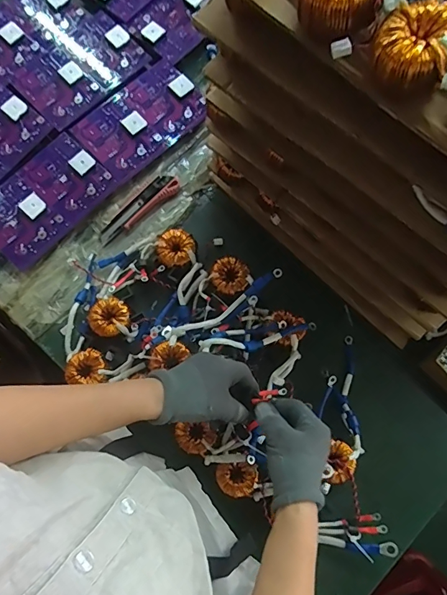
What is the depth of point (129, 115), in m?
0.65
